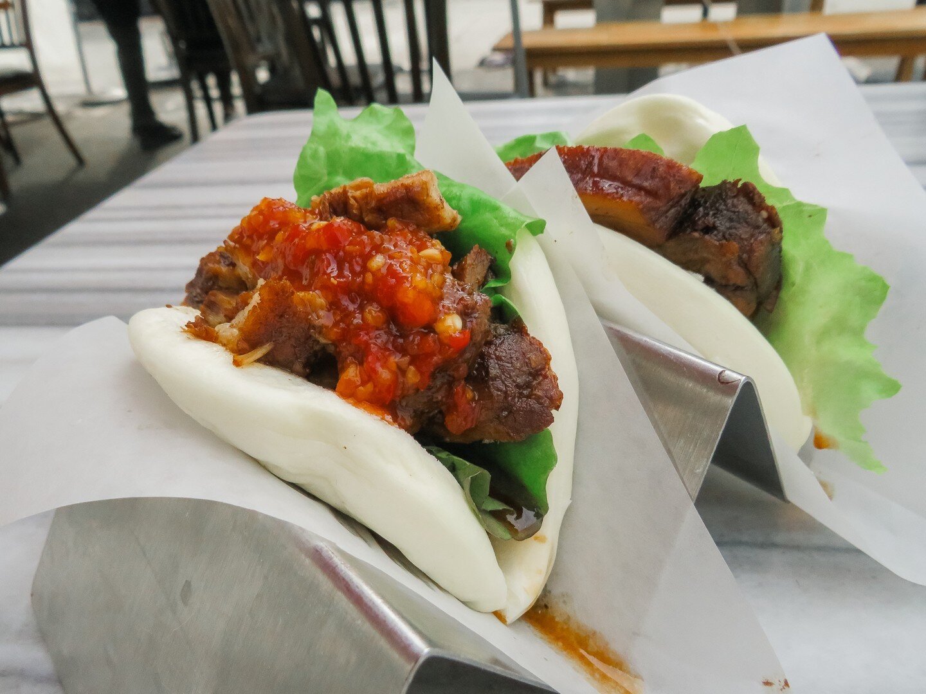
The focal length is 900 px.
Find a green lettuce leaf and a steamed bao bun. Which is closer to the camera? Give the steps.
Green lettuce leaf: at (481, 227), depth ≈ 20.4 cm
Steamed bao bun: at (377, 447), depth ≈ 17.1 cm
Compare the depths: 17.1 < 20.4
Answer: steamed bao bun
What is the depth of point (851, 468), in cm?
24.2
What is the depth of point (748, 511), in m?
0.219
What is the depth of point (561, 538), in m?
0.204
